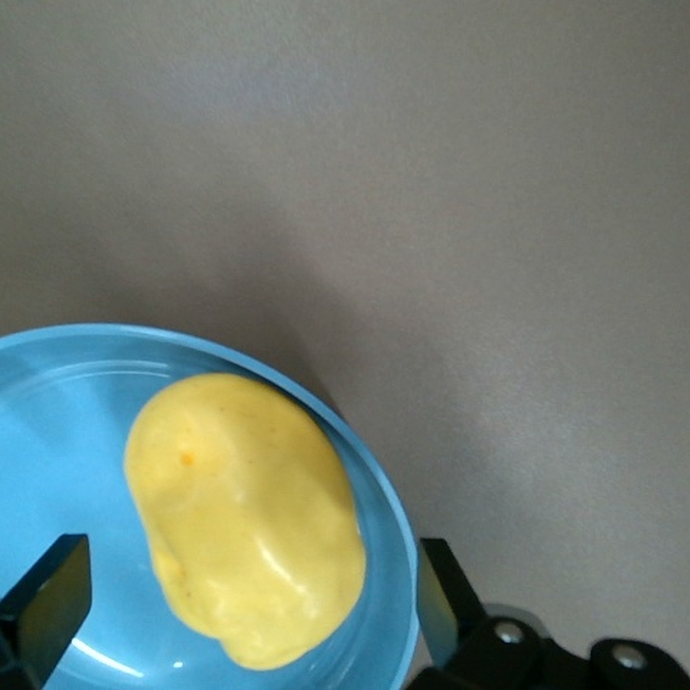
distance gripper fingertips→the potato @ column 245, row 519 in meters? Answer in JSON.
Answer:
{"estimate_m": 0.024}
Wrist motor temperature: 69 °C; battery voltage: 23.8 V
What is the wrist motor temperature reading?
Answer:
The wrist motor temperature is 69 °C.
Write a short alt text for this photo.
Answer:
A lumpy yellow object sits in a blue dish between the black jaws of a gripper.
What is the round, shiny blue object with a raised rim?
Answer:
A blue bowl or plate
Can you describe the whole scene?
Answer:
A round blue dish holding a smooth, lumpy yellow item rests on a plain greyish-brown surface. The black jaws of a gripper reach in from the bottom of the view, and soft shadows fall across the surface. The rest of the surface is empty.
